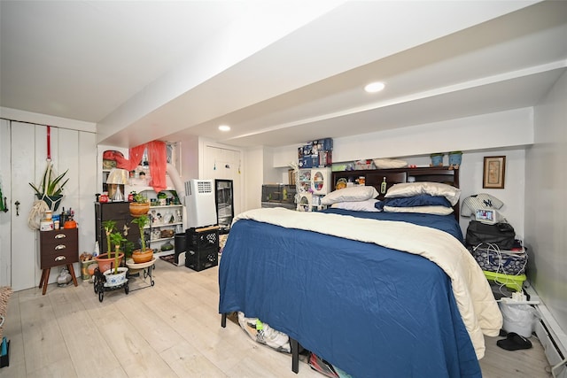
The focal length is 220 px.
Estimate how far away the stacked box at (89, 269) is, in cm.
308.1
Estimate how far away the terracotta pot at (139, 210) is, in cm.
301.6
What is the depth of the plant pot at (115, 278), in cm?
250.8
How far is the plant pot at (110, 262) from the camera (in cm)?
273.2
